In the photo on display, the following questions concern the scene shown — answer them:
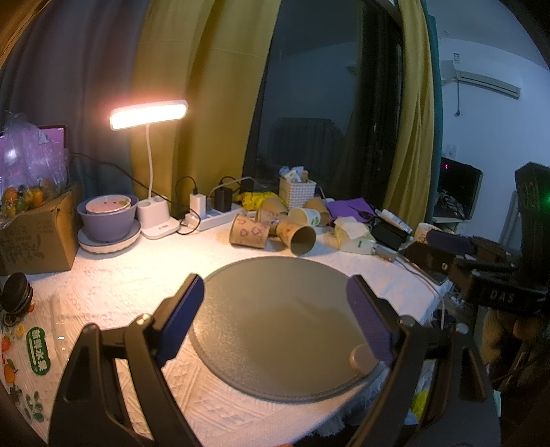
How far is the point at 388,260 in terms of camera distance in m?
0.474

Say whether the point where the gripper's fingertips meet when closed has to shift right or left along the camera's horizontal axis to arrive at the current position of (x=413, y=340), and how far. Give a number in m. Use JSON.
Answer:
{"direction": "right", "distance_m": 0.055}

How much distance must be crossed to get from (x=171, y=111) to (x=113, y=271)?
324 mm

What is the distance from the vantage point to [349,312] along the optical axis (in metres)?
0.312

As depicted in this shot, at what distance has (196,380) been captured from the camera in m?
0.179

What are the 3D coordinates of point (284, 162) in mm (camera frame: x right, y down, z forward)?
(49, -261, 867)

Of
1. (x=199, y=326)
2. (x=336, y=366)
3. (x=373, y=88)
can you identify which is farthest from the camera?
(x=373, y=88)

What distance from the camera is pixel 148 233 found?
0.453 meters

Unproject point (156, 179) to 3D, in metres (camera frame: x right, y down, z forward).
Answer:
(-0.300, -0.114, 0.478)

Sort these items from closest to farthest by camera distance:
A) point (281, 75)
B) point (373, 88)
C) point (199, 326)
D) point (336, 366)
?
point (336, 366) < point (199, 326) < point (281, 75) < point (373, 88)

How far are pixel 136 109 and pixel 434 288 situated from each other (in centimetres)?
71.5

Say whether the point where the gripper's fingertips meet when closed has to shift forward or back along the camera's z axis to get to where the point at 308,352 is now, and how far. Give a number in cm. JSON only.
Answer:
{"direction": "forward", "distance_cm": 10.5}

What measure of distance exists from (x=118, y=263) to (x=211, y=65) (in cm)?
51.7

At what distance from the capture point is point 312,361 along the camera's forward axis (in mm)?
223

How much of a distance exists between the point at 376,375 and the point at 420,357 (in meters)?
0.226

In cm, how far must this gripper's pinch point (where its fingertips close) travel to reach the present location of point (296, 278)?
27.4

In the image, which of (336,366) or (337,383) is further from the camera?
(336,366)

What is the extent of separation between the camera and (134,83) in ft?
1.062

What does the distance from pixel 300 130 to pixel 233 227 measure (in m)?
0.620

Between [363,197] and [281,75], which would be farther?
[363,197]

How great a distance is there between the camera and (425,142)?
947 millimetres

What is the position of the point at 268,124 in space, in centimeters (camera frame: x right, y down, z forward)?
(-1.6, -36.3, 71.6)

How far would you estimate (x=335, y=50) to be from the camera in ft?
2.598

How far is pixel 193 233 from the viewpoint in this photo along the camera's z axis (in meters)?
0.514

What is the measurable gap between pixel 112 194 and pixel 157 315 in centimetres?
52.4

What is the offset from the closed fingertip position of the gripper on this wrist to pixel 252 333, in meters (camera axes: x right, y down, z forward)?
(-0.027, 0.115, 0.131)

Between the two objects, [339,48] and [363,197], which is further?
[363,197]
